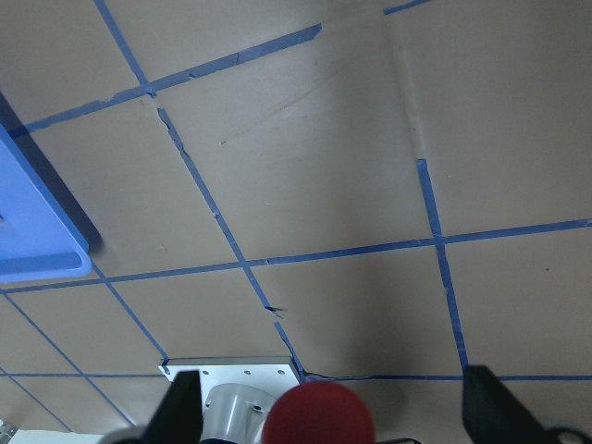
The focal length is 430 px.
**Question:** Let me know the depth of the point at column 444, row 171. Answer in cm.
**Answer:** Approximately 41.0 cm

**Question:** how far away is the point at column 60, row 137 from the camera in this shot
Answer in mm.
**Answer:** Approximately 493 mm

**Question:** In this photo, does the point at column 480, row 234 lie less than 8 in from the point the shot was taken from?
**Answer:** No

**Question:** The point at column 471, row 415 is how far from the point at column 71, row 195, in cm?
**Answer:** Approximately 54.4 cm

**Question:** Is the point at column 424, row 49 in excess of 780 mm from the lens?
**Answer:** No

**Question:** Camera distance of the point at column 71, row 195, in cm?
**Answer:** Approximately 54.9 cm

